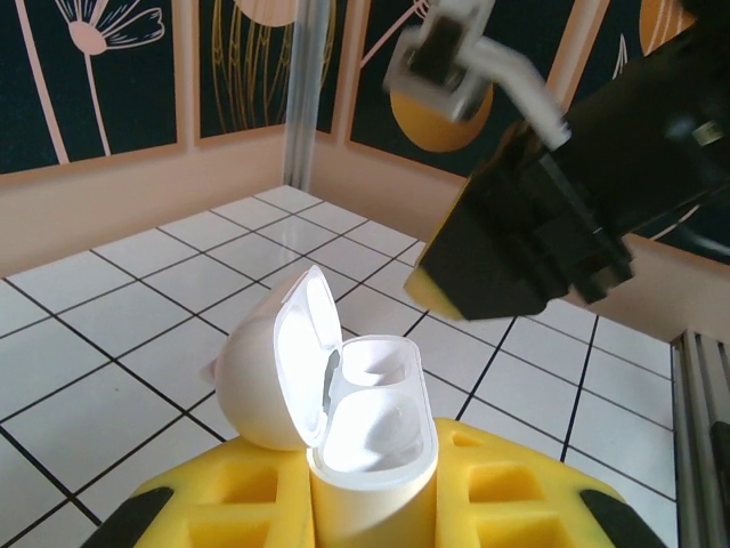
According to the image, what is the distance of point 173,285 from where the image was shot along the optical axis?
1.796 ft

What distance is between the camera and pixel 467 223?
0.605 feet

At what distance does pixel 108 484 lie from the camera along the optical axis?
13.01 inches

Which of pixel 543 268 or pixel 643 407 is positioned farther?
pixel 643 407

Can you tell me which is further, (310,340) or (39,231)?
(39,231)

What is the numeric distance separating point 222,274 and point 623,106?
51.1cm

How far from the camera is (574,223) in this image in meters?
0.156

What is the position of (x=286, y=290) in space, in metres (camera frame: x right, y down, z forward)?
(-0.015, 0.003, 0.088)

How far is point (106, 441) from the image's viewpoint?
35.9 cm

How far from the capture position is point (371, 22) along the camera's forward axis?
743 millimetres

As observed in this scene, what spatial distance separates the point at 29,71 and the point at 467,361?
56.4cm

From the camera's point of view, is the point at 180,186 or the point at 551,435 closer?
the point at 551,435

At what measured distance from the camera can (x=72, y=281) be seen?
52.2 cm

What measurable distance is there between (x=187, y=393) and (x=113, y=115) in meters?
0.371

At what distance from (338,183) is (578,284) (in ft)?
2.467

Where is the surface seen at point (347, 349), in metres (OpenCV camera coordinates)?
(-0.004, 0.017, 0.104)

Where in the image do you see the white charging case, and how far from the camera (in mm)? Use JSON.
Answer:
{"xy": [376, 425], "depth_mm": 82}

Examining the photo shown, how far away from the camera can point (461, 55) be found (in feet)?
0.549
